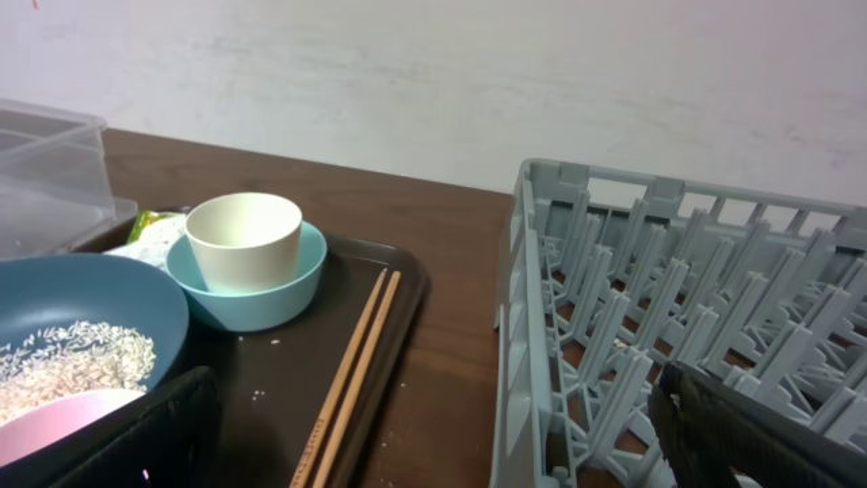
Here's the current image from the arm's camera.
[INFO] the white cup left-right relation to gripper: left
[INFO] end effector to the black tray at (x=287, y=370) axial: 16.7 centimetres
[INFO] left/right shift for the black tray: 9.9 centimetres to the left
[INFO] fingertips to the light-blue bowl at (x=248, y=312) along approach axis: 18.2 centimetres
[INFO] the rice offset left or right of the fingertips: 22.5 centimetres to the left
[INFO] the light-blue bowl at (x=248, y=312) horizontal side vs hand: left
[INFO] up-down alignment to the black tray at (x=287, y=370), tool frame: 13.6 centimetres down
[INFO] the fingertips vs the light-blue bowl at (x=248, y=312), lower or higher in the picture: lower
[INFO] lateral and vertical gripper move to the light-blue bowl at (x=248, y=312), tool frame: 12.6 centimetres to the left; 9.8 centimetres down
